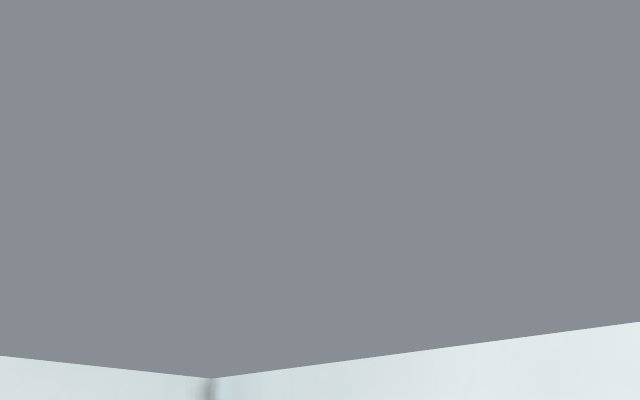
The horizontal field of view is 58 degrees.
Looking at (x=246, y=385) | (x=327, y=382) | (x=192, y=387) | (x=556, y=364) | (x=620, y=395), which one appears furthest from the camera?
(x=192, y=387)

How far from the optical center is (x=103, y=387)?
86.7 centimetres

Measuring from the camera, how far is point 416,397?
1.792 feet

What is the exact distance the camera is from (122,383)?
0.88 m

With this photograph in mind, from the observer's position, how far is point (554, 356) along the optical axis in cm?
43.4

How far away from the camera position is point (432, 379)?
0.54 meters

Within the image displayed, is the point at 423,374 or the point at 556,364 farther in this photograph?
the point at 423,374

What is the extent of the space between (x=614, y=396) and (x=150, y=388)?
709 millimetres

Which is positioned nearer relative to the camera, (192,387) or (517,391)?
(517,391)

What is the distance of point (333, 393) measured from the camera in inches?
25.98

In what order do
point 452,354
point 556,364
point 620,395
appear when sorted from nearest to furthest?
point 620,395 → point 556,364 → point 452,354

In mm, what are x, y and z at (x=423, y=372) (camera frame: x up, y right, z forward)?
(-162, 97, 547)

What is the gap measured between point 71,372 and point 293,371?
34.7cm

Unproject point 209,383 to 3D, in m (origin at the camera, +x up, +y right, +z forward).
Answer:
(-0.302, -0.182, 0.956)

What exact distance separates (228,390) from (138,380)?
0.460ft

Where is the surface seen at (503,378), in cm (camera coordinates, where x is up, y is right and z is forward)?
(-14.4, 14.8, 46.8)

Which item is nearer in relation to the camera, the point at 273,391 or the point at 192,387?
the point at 273,391

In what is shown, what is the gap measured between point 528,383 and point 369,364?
20.5cm

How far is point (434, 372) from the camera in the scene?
0.54 meters

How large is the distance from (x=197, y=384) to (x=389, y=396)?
18.33 inches

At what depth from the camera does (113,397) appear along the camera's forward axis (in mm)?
871

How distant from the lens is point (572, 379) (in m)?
0.42

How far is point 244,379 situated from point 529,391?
1.667ft
